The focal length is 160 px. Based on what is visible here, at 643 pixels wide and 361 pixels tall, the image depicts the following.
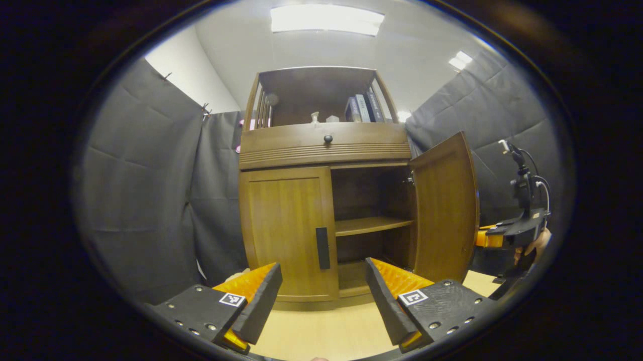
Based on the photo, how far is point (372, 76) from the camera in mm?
369

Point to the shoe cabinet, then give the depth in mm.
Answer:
[324,145], 265 mm

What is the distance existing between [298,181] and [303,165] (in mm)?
33

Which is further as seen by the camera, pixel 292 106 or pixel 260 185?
pixel 292 106

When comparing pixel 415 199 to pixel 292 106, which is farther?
pixel 292 106

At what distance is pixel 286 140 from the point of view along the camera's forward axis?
10.35 inches

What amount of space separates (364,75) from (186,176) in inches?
27.20

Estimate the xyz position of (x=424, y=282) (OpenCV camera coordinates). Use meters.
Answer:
(0.071, 0.077, 0.072)

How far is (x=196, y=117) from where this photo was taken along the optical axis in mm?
461

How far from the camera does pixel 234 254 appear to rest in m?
0.48

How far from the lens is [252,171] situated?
0.25 metres

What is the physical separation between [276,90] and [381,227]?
19.78 inches

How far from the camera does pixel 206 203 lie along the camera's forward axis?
47.5cm

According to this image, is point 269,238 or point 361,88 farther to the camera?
point 361,88

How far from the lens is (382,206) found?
446 millimetres

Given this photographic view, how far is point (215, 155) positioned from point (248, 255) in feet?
1.61

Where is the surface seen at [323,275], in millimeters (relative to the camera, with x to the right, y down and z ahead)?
(5, 185, 241)

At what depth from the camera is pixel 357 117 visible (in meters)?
0.38

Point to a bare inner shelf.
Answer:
(371, 224)

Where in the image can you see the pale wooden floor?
(326,331)
